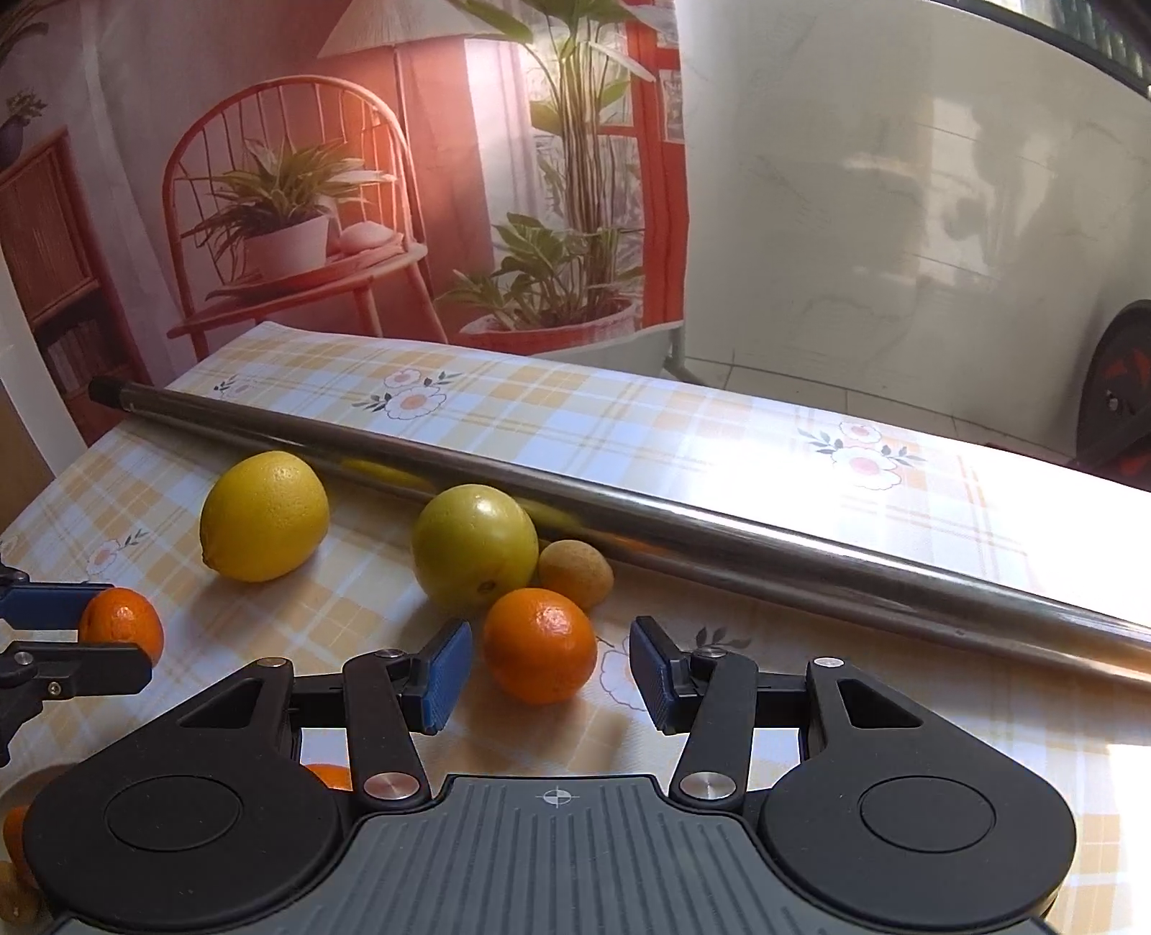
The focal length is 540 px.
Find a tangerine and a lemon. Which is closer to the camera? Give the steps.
Tangerine: pixel (541, 654), depth ≈ 15.7 cm
Lemon: pixel (265, 514), depth ≈ 20.0 cm
Depths: 15.7 < 20.0
Answer: tangerine
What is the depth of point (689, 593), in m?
0.199
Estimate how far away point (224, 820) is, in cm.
4.3
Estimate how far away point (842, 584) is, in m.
0.169
